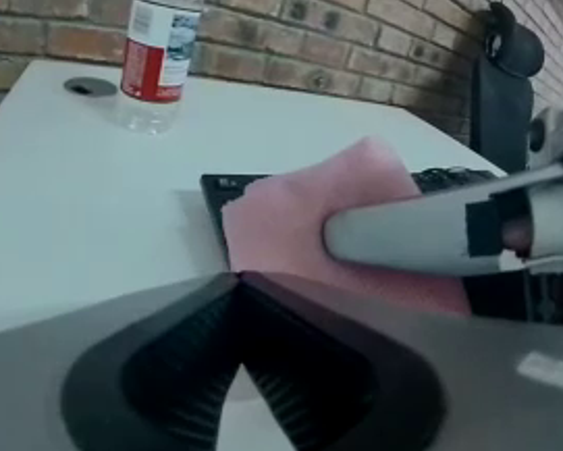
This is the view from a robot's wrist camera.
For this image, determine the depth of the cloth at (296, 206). From the lens, the cloth at (296, 206) is about 6.4 in away.
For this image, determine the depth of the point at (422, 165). From the lens, the point at (422, 165) is about 18.3 in away.
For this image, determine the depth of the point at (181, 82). From the lens, the point at (181, 82) is about 10.4 in away.
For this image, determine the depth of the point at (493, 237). From the lens, the point at (493, 237) is about 4.2 in away.
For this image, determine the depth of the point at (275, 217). From the lens, the point at (275, 217) is about 6.5 in away.
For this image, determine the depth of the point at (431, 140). From the lens, the point at (431, 140) is about 23.3 in away.
